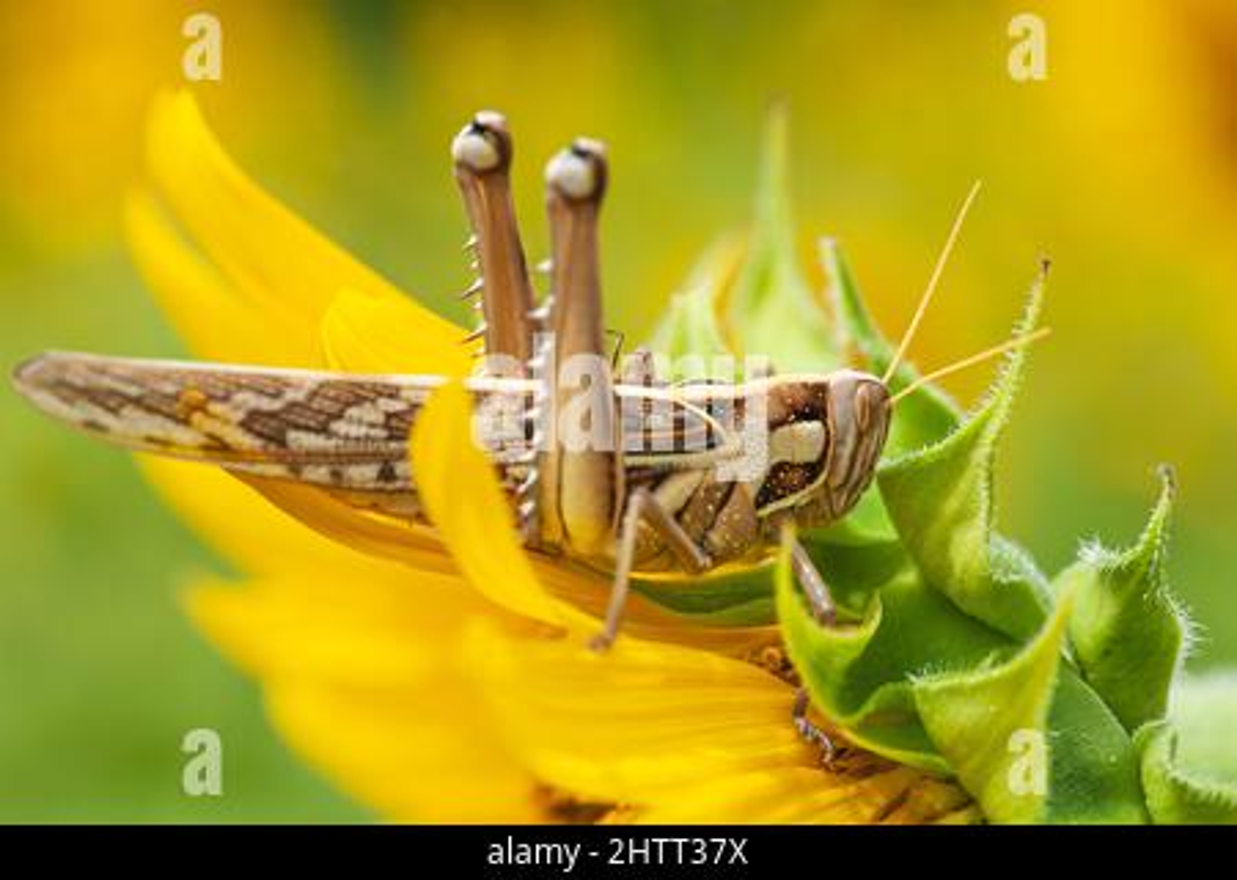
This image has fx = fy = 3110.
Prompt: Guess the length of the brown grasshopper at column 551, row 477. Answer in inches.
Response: 2.9 inches

